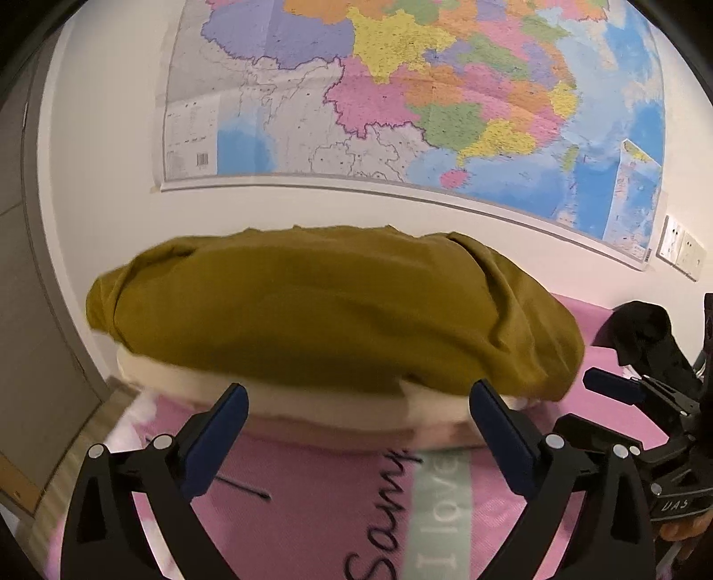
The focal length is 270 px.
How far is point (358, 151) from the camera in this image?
0.310 metres

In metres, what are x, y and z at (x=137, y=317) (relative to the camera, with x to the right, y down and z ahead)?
(-0.173, 0.008, 0.166)

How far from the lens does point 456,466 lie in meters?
0.176

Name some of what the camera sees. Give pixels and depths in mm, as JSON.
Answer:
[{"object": "cream-white folded cloth", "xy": [311, 406], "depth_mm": 160}, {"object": "large coloured map", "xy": [424, 98], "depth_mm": 258}, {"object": "mustard-yellow folded garment", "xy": [329, 312], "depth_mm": 165}, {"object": "thin black stick", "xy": [243, 487], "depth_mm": 147}, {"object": "pink bed cover", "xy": [311, 504], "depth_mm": 146}]

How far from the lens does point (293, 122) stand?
0.977 feet

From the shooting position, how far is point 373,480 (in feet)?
0.543

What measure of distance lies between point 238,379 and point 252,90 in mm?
374

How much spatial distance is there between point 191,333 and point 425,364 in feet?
0.507

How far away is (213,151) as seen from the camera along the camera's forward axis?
329mm

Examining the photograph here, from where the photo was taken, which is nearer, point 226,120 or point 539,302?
point 539,302

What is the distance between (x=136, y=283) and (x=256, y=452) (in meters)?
0.182

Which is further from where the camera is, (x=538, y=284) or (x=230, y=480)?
(x=538, y=284)

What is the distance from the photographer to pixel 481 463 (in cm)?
17.6

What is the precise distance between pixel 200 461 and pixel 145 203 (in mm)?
548

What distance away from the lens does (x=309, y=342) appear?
15.6cm

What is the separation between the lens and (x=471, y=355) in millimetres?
153

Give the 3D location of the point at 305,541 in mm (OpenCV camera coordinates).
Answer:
(-32, 145, 122)
